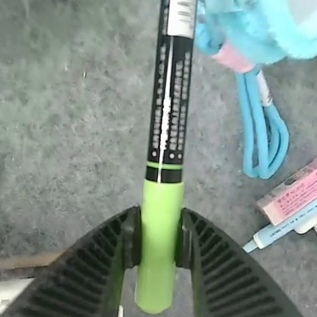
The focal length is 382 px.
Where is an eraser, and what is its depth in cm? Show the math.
Pixel: (301, 188)
Endpoints: (293, 174), (312, 200)
Size in the image = √((312 − 293)² + (200 − 174)²) = 32 px
Real size ≈ 2.0 cm
Distance = focal length × real size / size in the image = 382 × 2.0 / 32 = 23.9 cm
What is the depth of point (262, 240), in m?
0.249
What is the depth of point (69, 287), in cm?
9.2
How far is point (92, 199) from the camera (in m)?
0.240
